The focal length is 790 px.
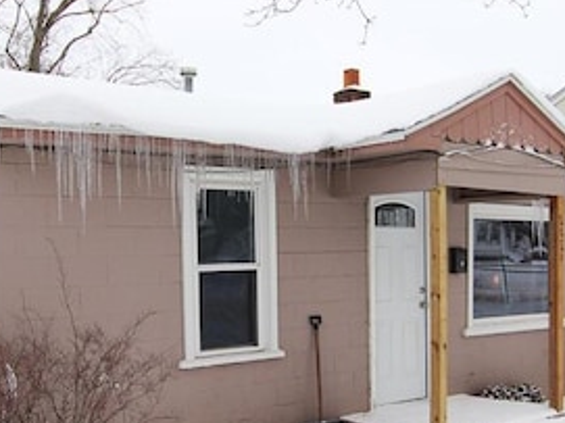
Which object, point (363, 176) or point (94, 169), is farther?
point (363, 176)

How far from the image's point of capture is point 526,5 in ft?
13.5

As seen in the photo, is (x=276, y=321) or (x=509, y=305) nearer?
(x=276, y=321)

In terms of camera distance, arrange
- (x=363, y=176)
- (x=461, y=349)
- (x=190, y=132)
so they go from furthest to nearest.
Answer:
(x=461, y=349) > (x=363, y=176) > (x=190, y=132)

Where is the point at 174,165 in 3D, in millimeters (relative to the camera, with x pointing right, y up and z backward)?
(-816, 338, -5962)

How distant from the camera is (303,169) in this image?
21.9ft

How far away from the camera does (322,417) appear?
261 inches

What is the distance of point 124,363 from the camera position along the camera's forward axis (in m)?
5.56

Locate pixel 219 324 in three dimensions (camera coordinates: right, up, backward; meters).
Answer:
(-0.50, -0.90, -6.26)

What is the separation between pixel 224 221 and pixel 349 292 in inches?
53.2

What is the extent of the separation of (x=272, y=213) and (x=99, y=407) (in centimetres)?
224

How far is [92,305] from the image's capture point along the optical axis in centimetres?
552

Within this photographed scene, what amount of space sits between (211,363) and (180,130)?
181 centimetres

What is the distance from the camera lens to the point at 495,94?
6568 millimetres

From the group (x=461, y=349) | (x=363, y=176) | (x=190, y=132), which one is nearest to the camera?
(x=190, y=132)

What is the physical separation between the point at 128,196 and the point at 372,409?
2.98m

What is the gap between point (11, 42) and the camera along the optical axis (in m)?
21.5

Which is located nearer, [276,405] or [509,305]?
[276,405]

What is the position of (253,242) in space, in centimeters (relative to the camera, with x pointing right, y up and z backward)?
(-24, -26, -644)

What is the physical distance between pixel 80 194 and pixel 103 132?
58 cm

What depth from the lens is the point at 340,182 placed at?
6778 mm

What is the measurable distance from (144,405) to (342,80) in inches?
192

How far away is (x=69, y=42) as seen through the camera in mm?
21656
